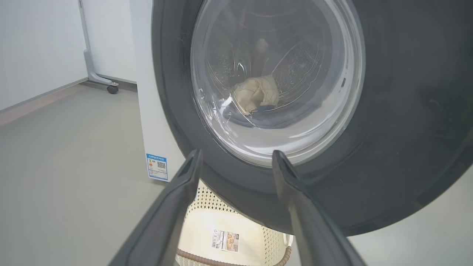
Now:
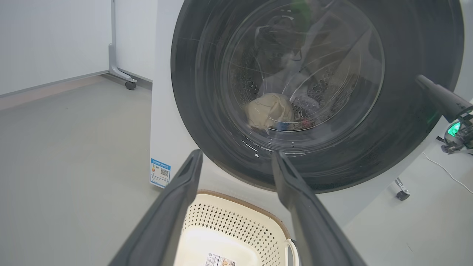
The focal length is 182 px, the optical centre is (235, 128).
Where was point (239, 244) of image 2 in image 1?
[242, 218]
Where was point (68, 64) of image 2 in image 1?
[46, 76]
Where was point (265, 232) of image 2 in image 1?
hidden
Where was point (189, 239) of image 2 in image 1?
[194, 221]
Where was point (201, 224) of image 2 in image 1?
[207, 206]
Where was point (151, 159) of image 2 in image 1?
[147, 154]
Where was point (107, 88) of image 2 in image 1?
[90, 95]
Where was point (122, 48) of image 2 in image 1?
[98, 52]
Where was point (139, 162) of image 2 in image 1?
[135, 161]
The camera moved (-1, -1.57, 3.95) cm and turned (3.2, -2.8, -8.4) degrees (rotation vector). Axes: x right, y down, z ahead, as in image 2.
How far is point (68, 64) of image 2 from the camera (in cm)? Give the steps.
Same point in image 1: (46, 76)
Lens distortion: too large to triangulate
Depth: about 89.9 cm
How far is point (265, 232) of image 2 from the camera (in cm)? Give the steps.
Same point in image 1: hidden, so can't triangulate
Depth: about 49.2 cm
